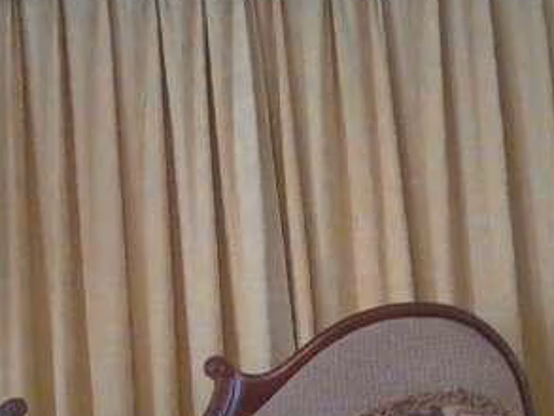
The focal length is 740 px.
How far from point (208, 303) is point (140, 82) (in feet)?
2.666

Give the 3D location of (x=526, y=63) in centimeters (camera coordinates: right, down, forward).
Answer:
(85.5, -49.2, 269.8)

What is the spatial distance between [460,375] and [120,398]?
3.722ft

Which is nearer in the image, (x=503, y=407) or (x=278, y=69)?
(x=503, y=407)

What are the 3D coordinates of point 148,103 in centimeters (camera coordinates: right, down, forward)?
(-44.8, -36.2, 260.4)

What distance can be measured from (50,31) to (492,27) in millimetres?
1546

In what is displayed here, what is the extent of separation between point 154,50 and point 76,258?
2.547ft

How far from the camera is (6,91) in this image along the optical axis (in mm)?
2595

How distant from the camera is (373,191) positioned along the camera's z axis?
260.7 centimetres

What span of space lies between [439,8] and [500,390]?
1427 millimetres

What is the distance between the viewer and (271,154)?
2.577 m

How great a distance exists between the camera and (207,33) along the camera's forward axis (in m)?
2.648

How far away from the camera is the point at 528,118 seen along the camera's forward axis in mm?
2656

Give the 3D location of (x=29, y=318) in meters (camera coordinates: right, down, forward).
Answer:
(-0.846, 0.375, 2.456)

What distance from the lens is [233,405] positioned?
76.05 inches

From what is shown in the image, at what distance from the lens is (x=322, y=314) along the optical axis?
8.192 ft

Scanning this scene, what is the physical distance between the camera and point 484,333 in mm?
1975

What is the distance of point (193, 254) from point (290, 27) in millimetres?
872

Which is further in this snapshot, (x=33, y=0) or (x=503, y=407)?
(x=33, y=0)

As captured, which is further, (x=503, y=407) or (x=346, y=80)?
(x=346, y=80)

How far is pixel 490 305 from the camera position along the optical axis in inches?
99.57
